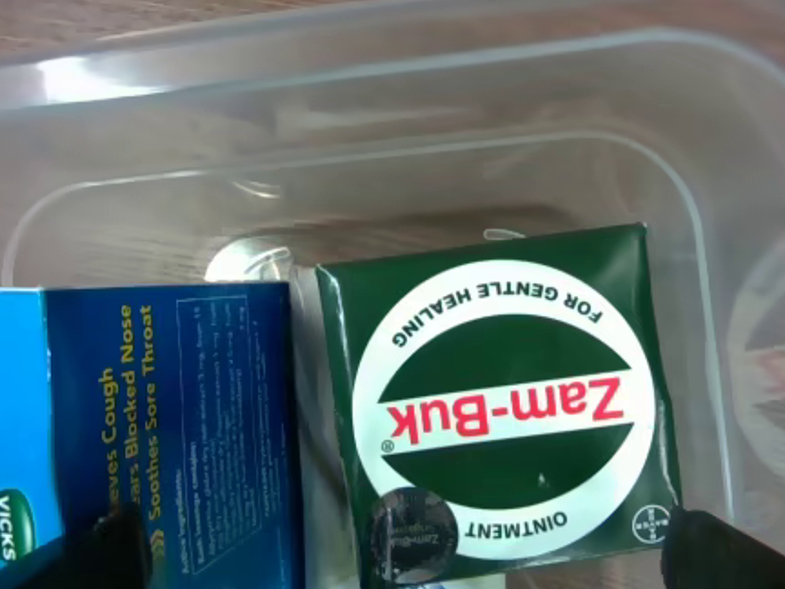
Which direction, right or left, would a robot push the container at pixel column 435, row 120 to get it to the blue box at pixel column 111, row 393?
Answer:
Left.
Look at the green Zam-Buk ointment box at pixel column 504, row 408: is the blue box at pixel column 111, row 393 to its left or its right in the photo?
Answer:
Left.
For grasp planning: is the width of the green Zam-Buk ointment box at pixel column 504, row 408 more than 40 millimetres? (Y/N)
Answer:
Y.
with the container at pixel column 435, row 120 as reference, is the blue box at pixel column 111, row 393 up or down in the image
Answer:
Down.
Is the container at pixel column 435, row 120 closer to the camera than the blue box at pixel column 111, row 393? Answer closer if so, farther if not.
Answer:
Farther.
